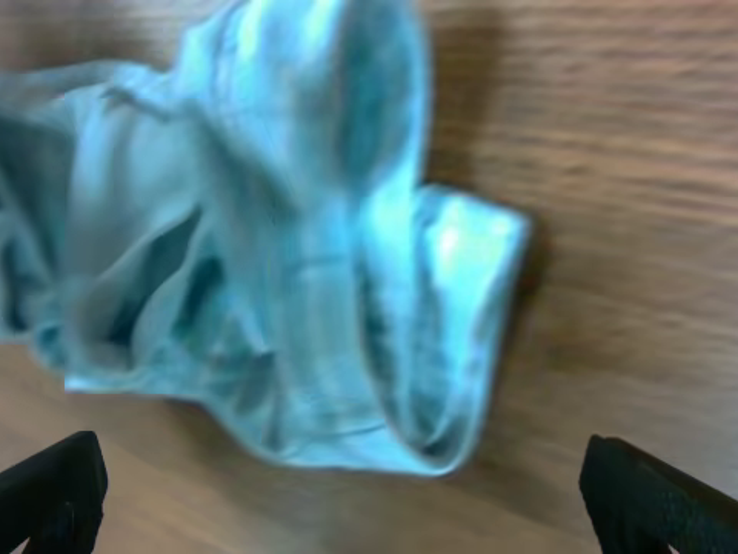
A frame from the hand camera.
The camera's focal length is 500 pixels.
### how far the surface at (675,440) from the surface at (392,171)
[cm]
8 cm

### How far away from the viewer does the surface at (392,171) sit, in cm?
11 cm

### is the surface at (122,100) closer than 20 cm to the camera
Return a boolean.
true

